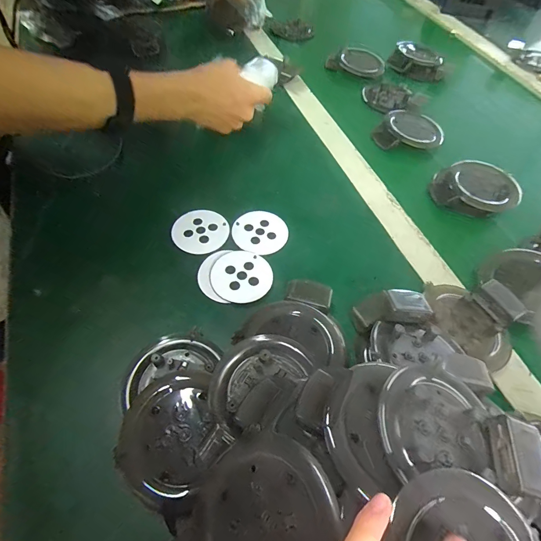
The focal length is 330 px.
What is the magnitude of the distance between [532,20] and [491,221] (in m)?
0.745

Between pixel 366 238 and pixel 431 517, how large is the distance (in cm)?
26.4

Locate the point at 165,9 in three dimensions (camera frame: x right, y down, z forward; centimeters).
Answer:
(-20.9, -51.9, 66.0)

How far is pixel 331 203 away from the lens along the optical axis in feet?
1.329

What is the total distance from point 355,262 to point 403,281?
0.052 meters

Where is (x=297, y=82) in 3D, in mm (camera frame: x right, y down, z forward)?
(44, -310, 548)

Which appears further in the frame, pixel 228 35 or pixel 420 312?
pixel 228 35

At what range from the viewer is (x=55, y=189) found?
1.142ft

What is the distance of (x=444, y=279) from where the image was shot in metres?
0.347

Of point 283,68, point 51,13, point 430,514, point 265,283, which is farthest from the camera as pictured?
point 51,13

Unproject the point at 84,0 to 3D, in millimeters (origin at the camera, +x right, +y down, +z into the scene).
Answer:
(-324, -471, 578)

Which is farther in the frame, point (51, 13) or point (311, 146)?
point (51, 13)

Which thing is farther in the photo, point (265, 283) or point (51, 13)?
point (51, 13)

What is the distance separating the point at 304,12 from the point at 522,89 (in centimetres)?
98.1

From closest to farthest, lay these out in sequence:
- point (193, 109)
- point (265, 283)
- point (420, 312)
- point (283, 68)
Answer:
point (420, 312), point (265, 283), point (193, 109), point (283, 68)

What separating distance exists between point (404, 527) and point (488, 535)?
47 millimetres

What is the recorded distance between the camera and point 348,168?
0.440 metres

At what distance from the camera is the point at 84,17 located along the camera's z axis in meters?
0.589

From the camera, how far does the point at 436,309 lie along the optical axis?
12.69 inches

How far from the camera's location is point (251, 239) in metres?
0.366

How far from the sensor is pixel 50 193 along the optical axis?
346mm

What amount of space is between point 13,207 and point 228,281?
265mm

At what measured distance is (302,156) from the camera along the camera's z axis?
455 mm
